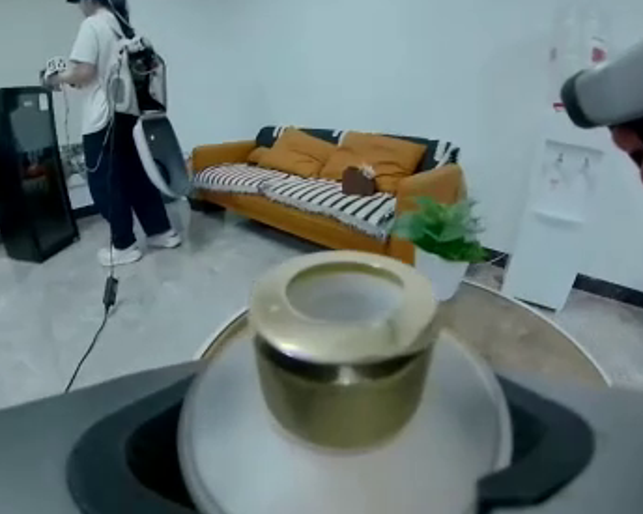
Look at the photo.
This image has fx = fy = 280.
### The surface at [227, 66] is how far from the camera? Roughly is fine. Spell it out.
Two hundred thirty-five centimetres.

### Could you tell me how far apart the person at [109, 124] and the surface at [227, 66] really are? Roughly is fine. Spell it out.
One hundred seventy-three centimetres.

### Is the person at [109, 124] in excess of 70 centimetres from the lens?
Yes.

